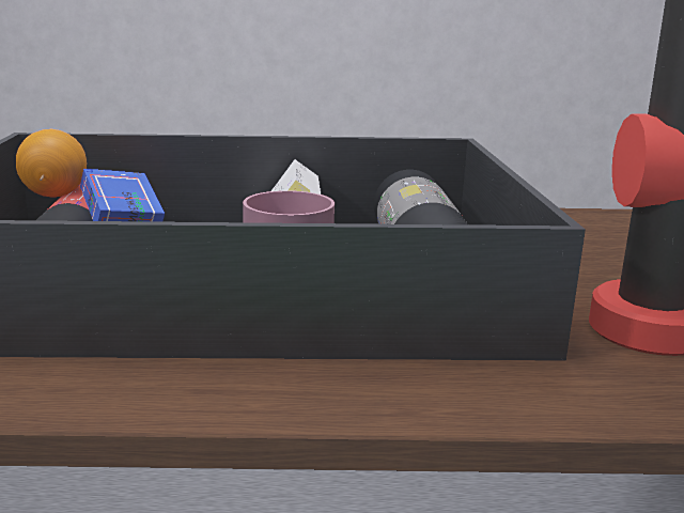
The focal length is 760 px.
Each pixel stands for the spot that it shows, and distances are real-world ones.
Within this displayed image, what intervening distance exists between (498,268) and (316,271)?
0.497 ft

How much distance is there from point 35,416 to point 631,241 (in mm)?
530

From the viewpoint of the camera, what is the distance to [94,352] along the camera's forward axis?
2.096 ft

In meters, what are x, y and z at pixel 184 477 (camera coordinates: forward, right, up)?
(1.666, -0.351, -0.491)

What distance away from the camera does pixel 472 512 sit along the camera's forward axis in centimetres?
160.2

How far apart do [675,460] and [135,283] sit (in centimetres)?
43.6

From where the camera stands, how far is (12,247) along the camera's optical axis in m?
0.603

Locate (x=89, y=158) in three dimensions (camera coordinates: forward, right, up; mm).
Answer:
(972, -330, 128)

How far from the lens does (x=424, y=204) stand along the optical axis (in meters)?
0.803

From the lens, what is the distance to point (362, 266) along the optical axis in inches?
24.78

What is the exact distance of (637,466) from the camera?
0.563 meters

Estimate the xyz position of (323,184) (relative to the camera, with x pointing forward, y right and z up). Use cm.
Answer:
(100.5, -2.5, 9.6)

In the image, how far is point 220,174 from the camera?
3.252ft

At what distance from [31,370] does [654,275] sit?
0.545m

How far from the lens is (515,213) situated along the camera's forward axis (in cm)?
79.0

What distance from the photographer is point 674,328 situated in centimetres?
67.6

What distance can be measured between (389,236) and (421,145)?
1.318 ft

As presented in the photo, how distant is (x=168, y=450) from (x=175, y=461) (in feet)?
0.034
